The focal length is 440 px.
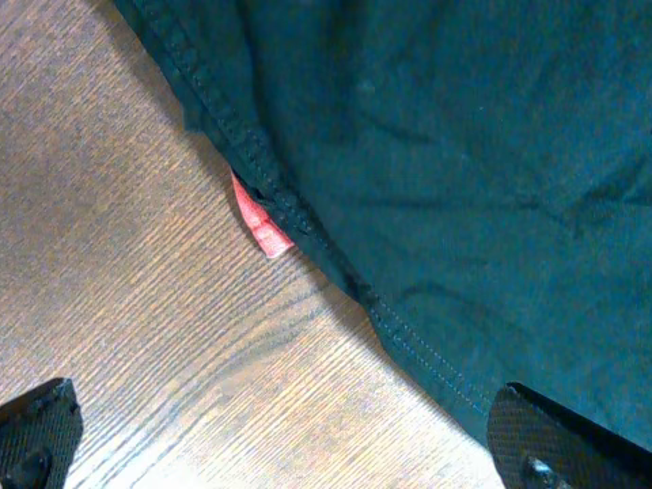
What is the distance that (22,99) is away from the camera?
16.8 cm

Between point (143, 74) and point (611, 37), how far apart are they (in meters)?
0.214

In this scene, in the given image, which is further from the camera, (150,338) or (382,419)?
(382,419)

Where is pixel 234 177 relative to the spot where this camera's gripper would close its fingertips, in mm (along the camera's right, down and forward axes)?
(-30, -63, 90)

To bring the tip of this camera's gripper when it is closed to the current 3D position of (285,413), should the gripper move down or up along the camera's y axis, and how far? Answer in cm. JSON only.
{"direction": "down", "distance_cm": 5.0}

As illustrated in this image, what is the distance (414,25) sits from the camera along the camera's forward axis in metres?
0.193

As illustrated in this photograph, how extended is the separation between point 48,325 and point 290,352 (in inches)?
4.41

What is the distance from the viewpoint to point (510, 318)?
232mm

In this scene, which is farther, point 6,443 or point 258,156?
point 258,156

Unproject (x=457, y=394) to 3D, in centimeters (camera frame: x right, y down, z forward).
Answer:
(6.5, 7.5, 22.8)

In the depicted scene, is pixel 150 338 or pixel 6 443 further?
pixel 150 338

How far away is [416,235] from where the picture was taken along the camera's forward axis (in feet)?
0.683

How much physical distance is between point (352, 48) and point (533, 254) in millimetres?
133

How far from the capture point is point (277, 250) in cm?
19.8

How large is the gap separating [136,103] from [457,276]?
16.6 cm

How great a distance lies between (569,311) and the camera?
0.787 ft

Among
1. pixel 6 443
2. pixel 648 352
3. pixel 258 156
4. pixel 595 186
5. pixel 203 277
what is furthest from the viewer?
pixel 648 352

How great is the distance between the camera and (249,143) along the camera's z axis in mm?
173

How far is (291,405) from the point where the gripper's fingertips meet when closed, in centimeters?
13.3

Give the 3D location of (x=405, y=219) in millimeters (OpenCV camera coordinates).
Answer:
(36, -11, 205)

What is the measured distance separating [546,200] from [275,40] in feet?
0.490

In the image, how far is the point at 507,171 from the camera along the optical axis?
0.711 ft

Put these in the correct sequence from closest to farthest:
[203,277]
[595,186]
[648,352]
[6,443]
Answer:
1. [6,443]
2. [203,277]
3. [595,186]
4. [648,352]

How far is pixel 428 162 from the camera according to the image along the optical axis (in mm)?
206

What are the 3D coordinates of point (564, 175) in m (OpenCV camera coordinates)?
(0.115, -0.033, 0.224)

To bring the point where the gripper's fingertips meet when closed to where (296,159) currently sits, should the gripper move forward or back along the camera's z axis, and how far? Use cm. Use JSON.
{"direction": "forward", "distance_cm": 8.4}

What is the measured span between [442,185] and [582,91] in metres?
0.081
